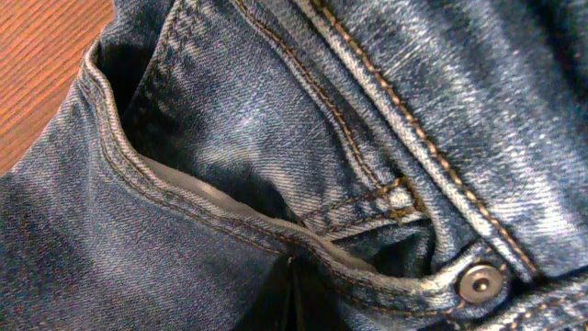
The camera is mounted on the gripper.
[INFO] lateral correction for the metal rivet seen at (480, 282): Right.
